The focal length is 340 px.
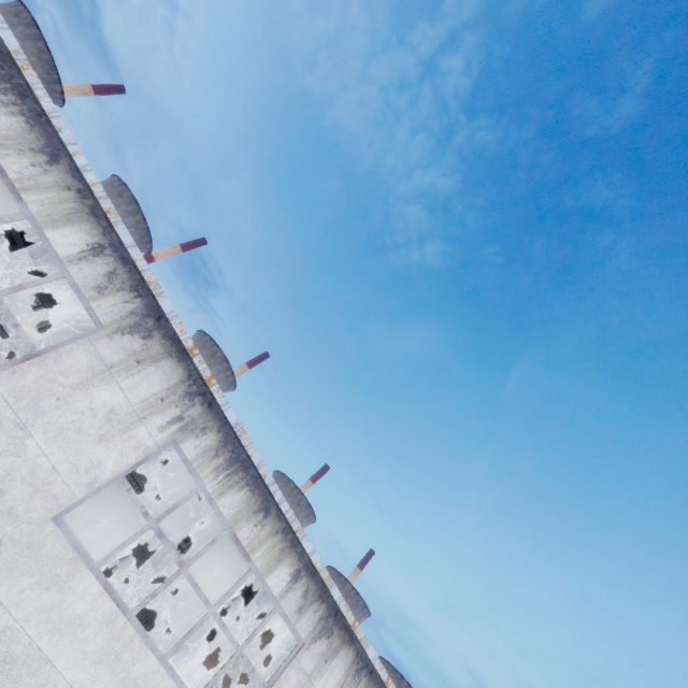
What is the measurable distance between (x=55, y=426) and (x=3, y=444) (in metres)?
0.64

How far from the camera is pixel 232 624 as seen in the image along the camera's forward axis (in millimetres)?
21359

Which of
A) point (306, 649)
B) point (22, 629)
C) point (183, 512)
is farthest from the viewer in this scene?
point (183, 512)

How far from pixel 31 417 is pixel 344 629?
8.20 meters

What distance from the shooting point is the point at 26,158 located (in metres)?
5.94

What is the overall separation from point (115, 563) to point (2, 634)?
56.8 ft

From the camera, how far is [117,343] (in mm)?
6387

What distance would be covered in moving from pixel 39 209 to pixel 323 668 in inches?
438

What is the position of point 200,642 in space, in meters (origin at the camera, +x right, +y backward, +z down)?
(-8.60, -20.62, 17.89)

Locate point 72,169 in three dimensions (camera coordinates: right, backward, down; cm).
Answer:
(-498, -632, -321)

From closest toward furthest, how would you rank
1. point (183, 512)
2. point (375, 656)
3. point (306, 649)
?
1. point (306, 649)
2. point (375, 656)
3. point (183, 512)

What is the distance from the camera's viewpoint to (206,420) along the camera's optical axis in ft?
23.4

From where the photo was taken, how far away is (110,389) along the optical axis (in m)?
6.23

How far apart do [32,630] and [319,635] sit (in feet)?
18.3

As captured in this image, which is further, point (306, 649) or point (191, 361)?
point (306, 649)

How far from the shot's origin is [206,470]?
702 cm

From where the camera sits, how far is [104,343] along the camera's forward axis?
6270 mm

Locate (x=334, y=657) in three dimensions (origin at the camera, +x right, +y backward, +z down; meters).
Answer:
(-0.22, -8.17, 7.44)

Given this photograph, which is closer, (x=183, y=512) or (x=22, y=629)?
(x=22, y=629)

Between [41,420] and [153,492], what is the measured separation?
36.4 metres

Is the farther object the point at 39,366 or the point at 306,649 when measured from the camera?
the point at 306,649

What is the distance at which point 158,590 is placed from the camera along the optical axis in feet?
20.8

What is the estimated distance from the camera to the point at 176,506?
21.9ft
